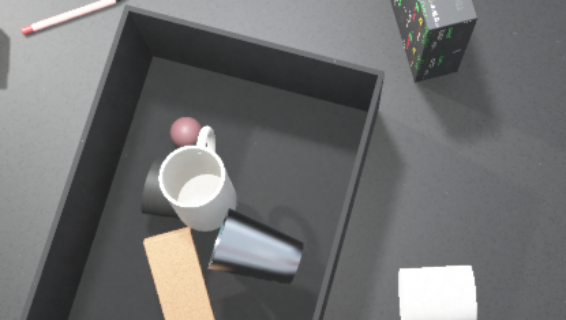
From where this photo was taken, how far away is the ball at (186, 132) (feet)? A rough figure will do. Tell me briefly. Answer: The ball at (186, 132) appears at a camera distance of 4ft.
how far away is the point at (550, 142) from the camera in this shot
Report lengths in feet. A rough figure will do. Tell me briefly. Answer: The point at (550, 142) appears at a camera distance of 4ft.
Is the pen at (71, 14) more distant from the camera than 2.8ft? Yes or no? Answer: Yes.
What distance is the box at (182, 286) from the camera at (feet)? A rough figure will do. Tell me briefly. Answer: The z-distance from the camera to the box at (182, 286) is 4ft.
Distance of the point at (446, 165) from the lens (feet)? A rough figure will do. Tell me briefly. Answer: Seen from the camera, the point at (446, 165) lies at a depth of 4ft.
